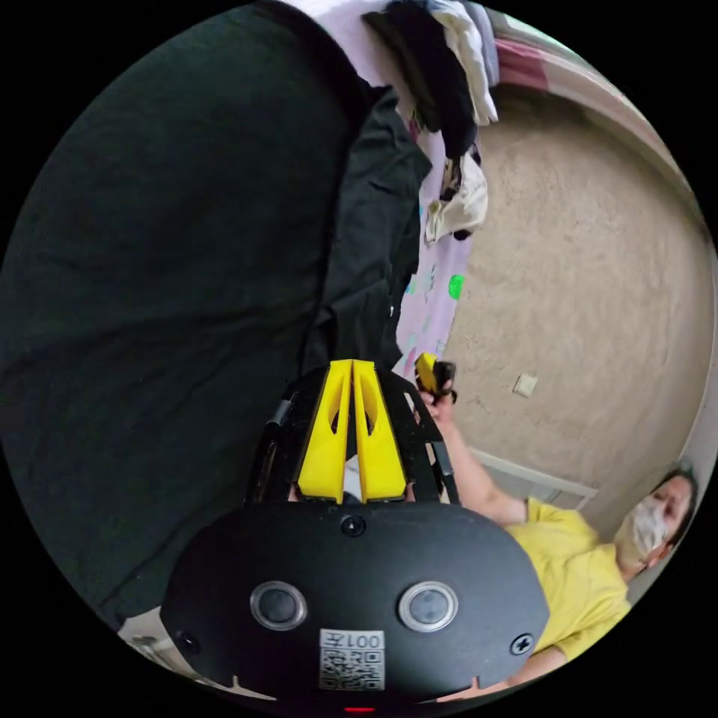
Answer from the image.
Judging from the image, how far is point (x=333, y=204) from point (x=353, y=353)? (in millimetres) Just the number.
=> 163
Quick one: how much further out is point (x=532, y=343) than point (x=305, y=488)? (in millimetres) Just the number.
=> 739
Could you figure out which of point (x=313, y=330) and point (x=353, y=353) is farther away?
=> point (x=353, y=353)
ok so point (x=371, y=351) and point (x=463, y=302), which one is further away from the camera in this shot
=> point (x=463, y=302)
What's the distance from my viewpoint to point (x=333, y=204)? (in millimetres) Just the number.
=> 151
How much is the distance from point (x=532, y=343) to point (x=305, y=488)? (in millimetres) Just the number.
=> 1113
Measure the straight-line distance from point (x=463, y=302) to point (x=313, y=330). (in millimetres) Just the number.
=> 921
